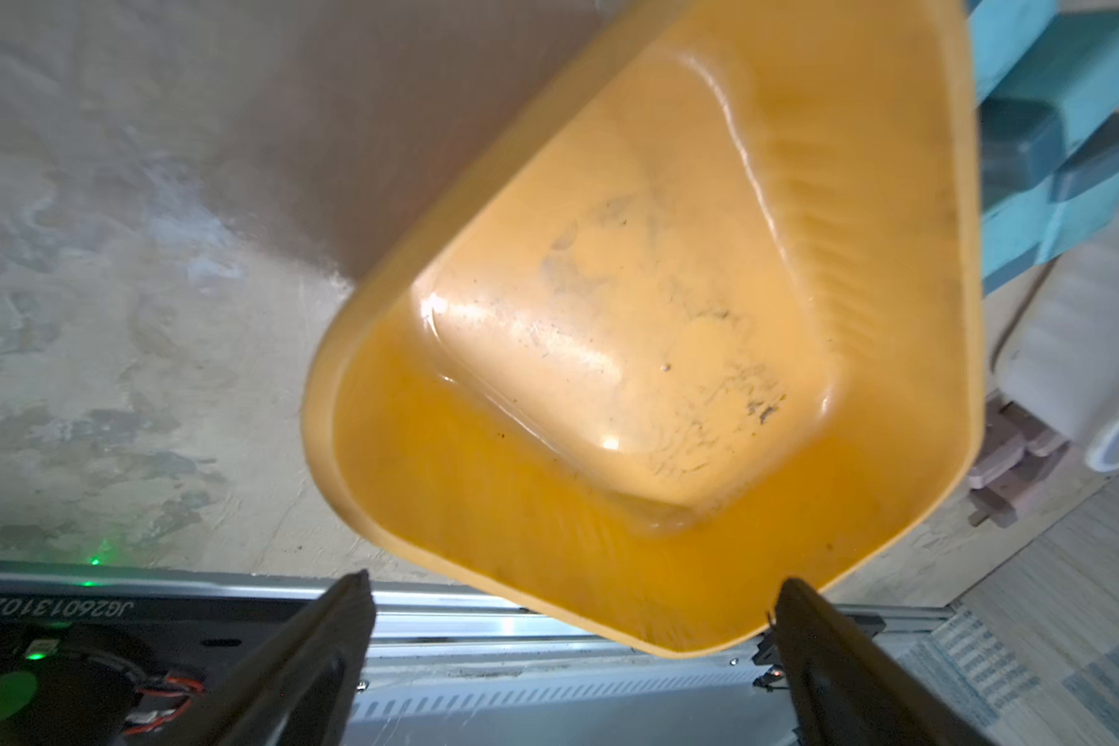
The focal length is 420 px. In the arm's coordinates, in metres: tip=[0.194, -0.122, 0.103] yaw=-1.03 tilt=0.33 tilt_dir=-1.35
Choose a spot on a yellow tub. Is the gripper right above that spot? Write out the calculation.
Yellow tub: at (644, 390)
Where the gripper would land: (515, 380)
Offset right in the image ≈ 0.056 m
Offset up in the image ≈ -0.015 m
Image right, in the arm's axes = (cos(yaw), sin(yaw)) = (cos(-1.03), sin(-1.03)) = (0.515, -0.857)
Image up, in the arm's axes = (-sin(yaw), cos(yaw)) = (0.857, 0.515)
Move = offset right * image right + offset up * image up = 0.056 * (0.515, -0.857) + (-0.015) * (0.857, 0.515) = (0.016, -0.056) m
Goal = tip + move = (0.194, -0.122) + (0.016, -0.056) = (0.210, -0.178) m
Length of the move = sqrt(0.016^2 + (-0.056)^2) = 0.058 m
Lined up (within 0.02 m)? 0.058 >= 0.02, so no
